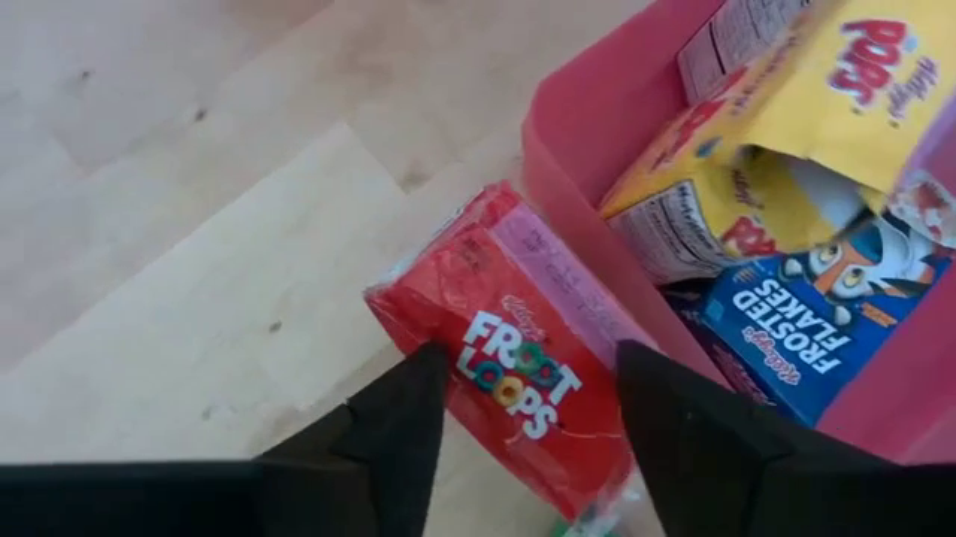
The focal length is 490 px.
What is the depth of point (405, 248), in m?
0.216
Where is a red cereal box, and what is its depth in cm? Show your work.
Position in the image: (496, 293)
Opposite edges: (430, 242), (632, 467)
Size in the image = √((632 - 430)² + (467 - 242)²) = 302 px
Actual size ≈ 6.3 cm
Depth = focal length × actual size / size in the image = 490 × 6.3 / 302 = 10.2 cm
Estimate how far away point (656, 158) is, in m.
0.188
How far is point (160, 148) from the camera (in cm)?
20.6
